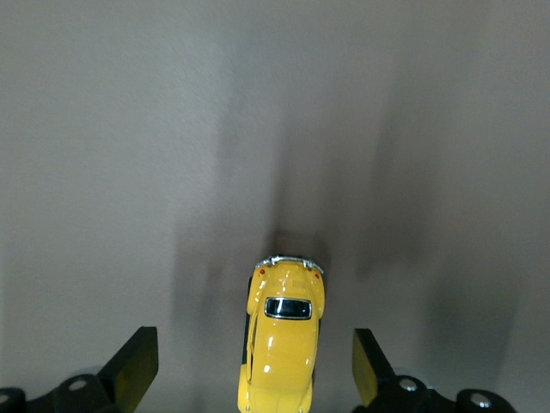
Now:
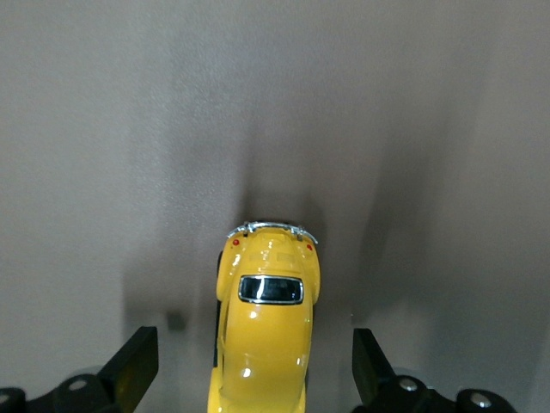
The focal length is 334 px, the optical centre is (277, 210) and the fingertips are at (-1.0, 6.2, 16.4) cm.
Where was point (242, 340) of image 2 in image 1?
[265, 345]
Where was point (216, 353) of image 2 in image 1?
[245, 352]
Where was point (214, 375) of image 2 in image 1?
[243, 370]
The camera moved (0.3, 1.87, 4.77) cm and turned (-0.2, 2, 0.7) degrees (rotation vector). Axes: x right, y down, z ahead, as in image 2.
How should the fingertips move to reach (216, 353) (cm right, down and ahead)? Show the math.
Match in image 1: (245, 352)
Lens distortion: small
With the camera's turn undone = (245, 352) rotated by (0.2, -2, -0.7) degrees = (235, 352)
Parallax in x = 235 - 216 = 19 px
Pixels from centre = 235 - 277 = -42 px
Depth = (focal length * move right - pixels from centre * move ahead) / parallax = (334 * 0.3 - (-42) * 4.77) / 19 = (100.2 - (-200.34)) / 19 = 300.54 / 19 = 15.8 cm
Right of the camera = (x - centre x) * depth / focal length = (216 - 277) * 15.8 / 334 = -2.9 cm
Down from the camera = (y - centre y) * depth / focal length = (353 - 210) * 15.8 / 334 = 6.8 cm
From the fingertips = (right, down, depth) - fingertips = (-2.9, 6.8, 15.8) - (-1.0, 6.2, 16.4) = (-1.9, 0.6, -0.6) cm
If I closed now, would that point be between the fingertips? yes
